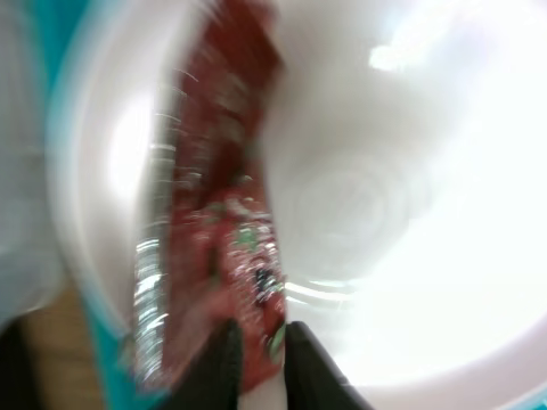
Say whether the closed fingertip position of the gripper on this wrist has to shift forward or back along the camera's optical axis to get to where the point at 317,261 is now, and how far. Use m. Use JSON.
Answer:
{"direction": "forward", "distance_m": 0.050}

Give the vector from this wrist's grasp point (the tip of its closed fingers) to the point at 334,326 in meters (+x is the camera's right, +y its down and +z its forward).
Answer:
(0.029, 0.016, 0.059)

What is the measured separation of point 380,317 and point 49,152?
0.144 meters

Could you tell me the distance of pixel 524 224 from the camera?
0.129 metres

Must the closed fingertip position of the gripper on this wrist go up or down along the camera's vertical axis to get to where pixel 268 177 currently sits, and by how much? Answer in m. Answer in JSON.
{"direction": "up", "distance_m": 0.044}

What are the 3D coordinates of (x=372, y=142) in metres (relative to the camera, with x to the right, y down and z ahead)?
(0.033, -0.021, 0.126)

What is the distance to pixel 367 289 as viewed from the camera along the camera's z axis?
14.7 centimetres

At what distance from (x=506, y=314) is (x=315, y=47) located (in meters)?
0.120

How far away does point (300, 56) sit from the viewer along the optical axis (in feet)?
0.384

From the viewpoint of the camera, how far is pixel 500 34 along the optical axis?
0.107 meters

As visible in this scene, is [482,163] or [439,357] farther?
[439,357]

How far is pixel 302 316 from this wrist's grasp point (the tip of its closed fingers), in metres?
0.062

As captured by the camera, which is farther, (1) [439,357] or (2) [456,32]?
(1) [439,357]

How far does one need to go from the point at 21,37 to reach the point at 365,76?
0.377 feet

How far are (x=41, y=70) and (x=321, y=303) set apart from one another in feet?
0.443

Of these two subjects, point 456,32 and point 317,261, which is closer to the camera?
point 456,32

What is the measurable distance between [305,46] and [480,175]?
0.072 m

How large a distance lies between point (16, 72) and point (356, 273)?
143 millimetres

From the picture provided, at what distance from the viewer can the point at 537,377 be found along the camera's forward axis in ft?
0.472

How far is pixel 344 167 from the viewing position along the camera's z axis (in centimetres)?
13.0

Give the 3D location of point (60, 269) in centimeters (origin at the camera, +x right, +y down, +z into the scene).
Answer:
(-9.5, 2.9, 16.2)

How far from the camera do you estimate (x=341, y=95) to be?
0.397 ft

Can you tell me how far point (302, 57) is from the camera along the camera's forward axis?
0.117m

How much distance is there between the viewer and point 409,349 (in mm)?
153

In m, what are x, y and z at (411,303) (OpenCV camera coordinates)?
(0.054, 0.039, 0.146)
